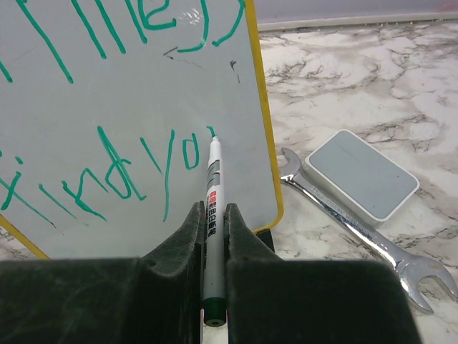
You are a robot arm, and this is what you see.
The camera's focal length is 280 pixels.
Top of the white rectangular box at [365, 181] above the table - 2.3 centimeters
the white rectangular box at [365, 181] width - 10.1 centimeters
